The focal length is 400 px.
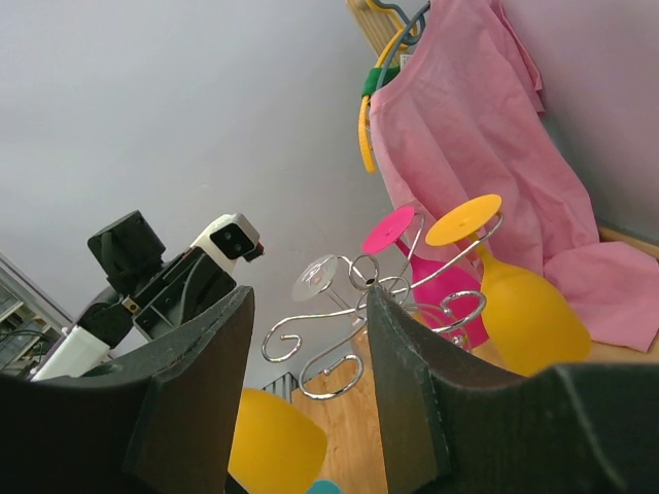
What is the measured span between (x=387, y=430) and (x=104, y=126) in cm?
81.9

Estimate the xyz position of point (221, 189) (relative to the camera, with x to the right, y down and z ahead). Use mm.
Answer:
(-211, -110, 808)

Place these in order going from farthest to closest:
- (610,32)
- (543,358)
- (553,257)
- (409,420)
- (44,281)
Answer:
(44,281) → (553,257) → (610,32) → (543,358) → (409,420)

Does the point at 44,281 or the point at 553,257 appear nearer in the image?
the point at 553,257

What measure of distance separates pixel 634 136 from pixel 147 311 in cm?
67.3

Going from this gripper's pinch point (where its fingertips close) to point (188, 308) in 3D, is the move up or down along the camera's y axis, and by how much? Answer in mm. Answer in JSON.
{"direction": "down", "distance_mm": 43}

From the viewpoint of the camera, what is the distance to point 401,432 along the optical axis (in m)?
0.085

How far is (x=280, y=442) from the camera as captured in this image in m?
0.345

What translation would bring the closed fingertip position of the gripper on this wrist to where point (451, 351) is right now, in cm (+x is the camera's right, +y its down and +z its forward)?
(3.4, 0.4, -6.2)

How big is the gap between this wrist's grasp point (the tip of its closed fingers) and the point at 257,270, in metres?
0.742

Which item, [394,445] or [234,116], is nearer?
[394,445]

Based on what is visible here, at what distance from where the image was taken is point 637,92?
0.511m

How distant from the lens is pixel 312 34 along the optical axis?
73.2 centimetres

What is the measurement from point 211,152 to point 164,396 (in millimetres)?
768

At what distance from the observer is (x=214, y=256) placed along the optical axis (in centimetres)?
44.8

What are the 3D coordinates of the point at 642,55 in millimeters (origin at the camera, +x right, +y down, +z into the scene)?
(377, -226, 474)

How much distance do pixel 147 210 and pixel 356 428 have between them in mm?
581

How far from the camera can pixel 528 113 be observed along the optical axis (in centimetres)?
65.7

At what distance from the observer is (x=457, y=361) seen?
8.0 cm

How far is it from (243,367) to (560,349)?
1.083 ft

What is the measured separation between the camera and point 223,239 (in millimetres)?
447

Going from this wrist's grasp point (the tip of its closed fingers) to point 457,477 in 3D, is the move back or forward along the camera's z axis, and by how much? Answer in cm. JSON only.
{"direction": "back", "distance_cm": 9.0}

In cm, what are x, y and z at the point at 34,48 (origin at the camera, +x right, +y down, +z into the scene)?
(-50.8, -34.0, 69.1)

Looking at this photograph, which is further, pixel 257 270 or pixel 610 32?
pixel 257 270

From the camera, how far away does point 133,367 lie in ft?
0.246

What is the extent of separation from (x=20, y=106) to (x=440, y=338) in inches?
35.17

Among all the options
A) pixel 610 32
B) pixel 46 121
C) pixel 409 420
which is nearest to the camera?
pixel 409 420
